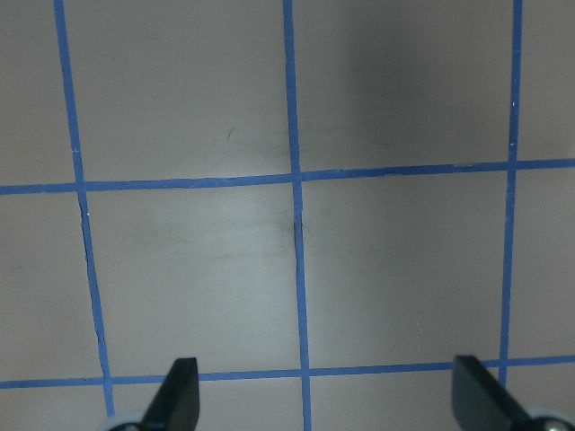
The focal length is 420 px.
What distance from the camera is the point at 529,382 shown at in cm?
50.9

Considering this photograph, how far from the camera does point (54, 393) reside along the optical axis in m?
0.509

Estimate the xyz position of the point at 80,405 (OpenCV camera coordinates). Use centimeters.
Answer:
(-26.1, 23.6, 51.2)

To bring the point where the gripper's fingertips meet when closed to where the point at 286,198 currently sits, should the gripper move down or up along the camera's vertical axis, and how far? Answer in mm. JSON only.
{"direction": "up", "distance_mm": 76}

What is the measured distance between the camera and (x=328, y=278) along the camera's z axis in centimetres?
48.5

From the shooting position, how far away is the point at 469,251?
480 millimetres

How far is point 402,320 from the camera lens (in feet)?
1.622

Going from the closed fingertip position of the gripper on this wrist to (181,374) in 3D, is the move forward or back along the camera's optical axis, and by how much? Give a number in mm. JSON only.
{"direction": "back", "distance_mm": 29}

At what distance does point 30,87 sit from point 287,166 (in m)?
0.290

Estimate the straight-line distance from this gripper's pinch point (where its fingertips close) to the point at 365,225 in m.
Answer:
0.325

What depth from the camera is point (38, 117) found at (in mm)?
452

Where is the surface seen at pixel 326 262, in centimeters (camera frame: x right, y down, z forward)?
(4.1, 5.6, 48.2)

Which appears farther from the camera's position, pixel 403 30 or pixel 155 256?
pixel 155 256

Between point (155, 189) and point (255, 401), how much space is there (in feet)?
0.935

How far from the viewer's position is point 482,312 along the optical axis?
49.3 cm

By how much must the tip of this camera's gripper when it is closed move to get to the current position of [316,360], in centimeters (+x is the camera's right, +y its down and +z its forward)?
(1.9, 11.8, 34.2)

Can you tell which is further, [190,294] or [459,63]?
[190,294]

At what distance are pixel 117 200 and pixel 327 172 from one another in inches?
9.39

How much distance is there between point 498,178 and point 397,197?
11.4 centimetres

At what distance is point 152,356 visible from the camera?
19.72 inches

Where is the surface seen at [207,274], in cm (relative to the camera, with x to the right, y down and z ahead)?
(-9.8, 6.9, 48.3)

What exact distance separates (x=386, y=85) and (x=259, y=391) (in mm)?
389

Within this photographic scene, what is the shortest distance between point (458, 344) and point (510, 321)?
0.221ft

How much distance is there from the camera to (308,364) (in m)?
0.504
